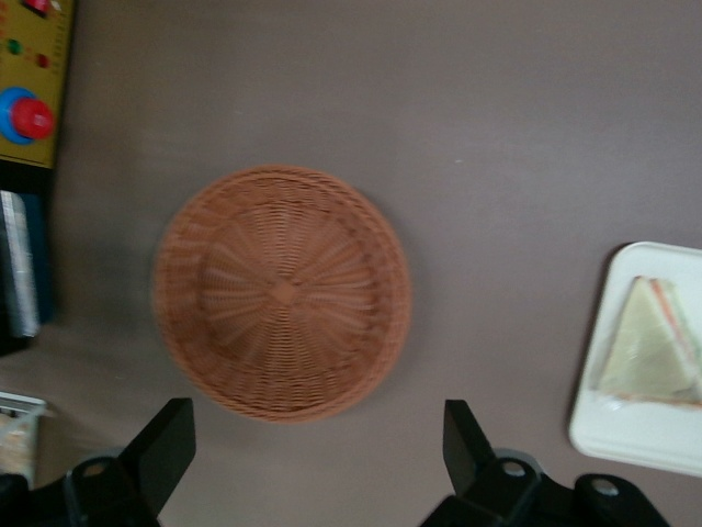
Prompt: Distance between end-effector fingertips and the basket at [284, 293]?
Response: 360 mm.

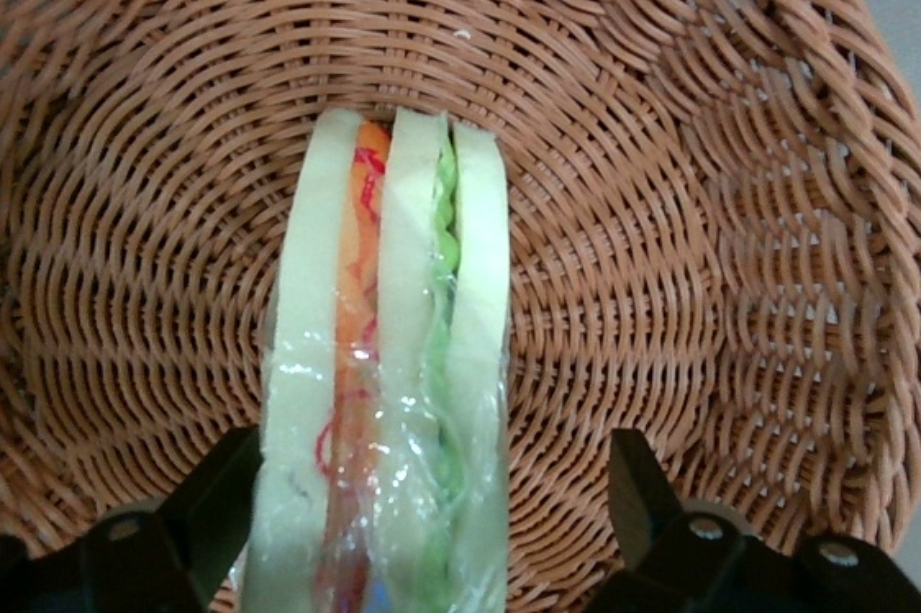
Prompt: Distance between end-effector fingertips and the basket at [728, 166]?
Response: 107 mm.

